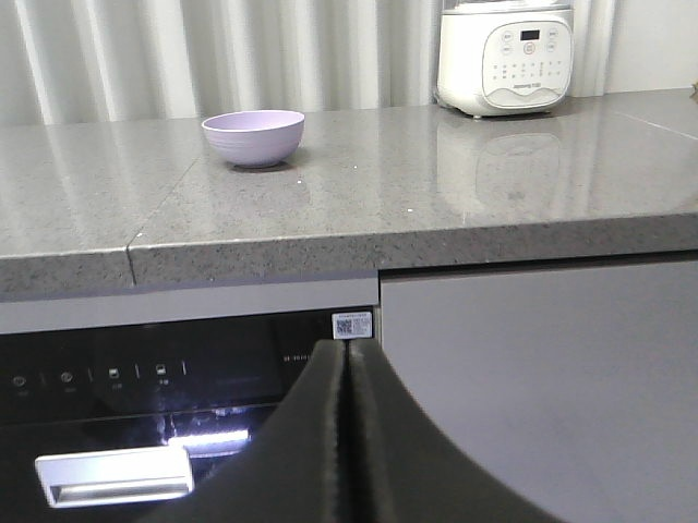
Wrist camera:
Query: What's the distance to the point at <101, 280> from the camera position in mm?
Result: 496
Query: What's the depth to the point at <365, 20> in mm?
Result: 1023
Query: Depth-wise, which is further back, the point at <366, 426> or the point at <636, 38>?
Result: point at <636, 38>
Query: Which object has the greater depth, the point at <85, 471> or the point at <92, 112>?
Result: point at <92, 112>
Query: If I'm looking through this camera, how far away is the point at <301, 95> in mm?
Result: 1082
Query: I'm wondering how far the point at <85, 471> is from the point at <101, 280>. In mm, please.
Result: 251
